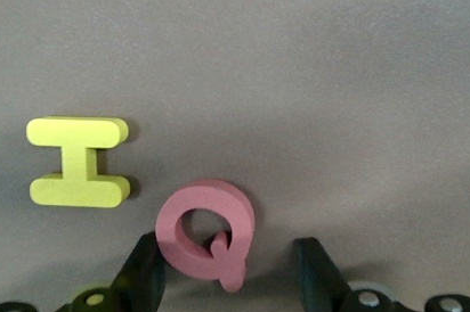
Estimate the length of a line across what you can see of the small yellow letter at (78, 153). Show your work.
Physical size ≈ 2.9 cm
Endpoints: (78, 117), (78, 205)
Size in the image = 205 - 117 = 88 px
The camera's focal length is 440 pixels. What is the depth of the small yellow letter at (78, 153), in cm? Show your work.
Distance = focal length · physical size / size in the image = 440 · 2.9 / 88 = 14.5 cm
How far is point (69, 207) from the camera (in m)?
0.152
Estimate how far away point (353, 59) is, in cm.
14.0
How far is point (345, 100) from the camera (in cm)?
14.2
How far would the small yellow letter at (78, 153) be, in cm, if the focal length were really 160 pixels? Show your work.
Distance = focal length · physical size / size in the image = 160 · 2.9 / 88 = 5.3 cm
